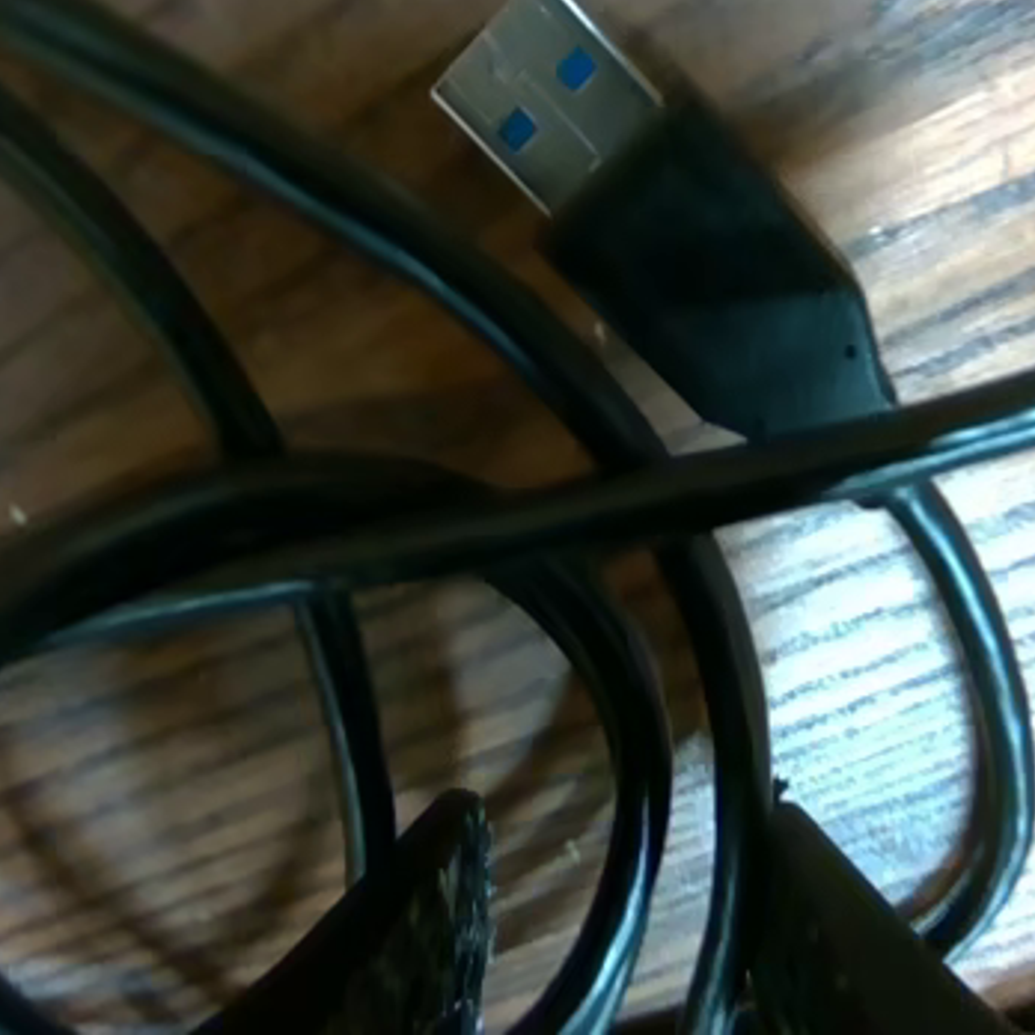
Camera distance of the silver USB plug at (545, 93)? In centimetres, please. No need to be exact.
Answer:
7 cm.
